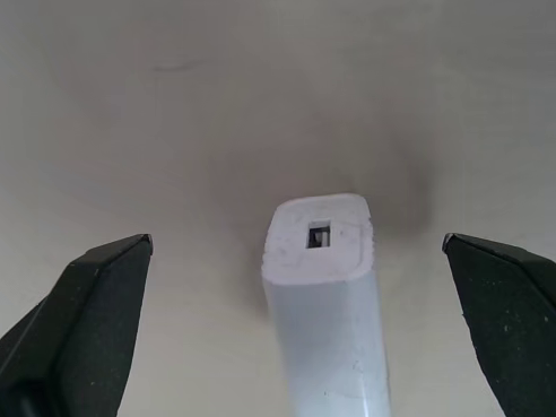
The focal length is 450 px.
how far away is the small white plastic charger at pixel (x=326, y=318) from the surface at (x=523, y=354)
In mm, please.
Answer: The distance is about 37mm.
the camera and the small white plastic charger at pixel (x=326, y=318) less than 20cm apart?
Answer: yes
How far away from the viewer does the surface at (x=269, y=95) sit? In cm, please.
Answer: The surface at (x=269, y=95) sits about 10cm away.
